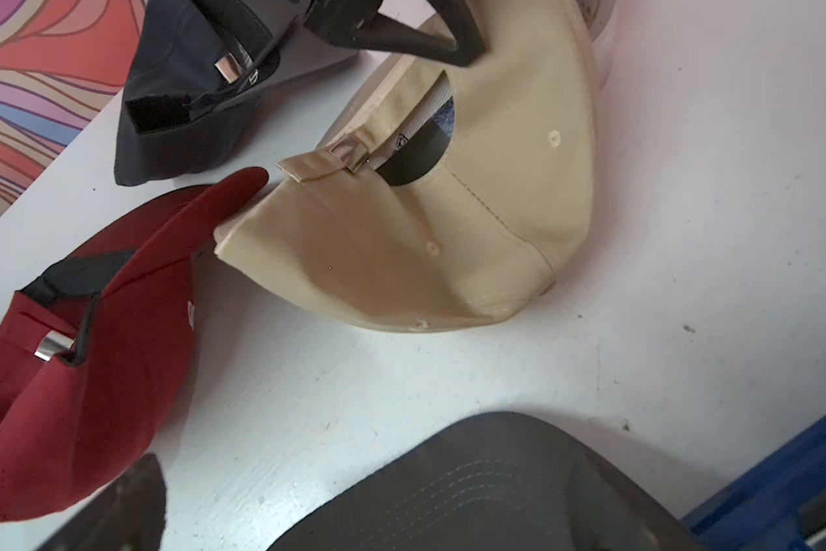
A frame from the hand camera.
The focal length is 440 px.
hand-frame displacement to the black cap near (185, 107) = 0.16m to the left, then 0.01m up, then 0.30m forward
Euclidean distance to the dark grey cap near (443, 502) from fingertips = 0.13m
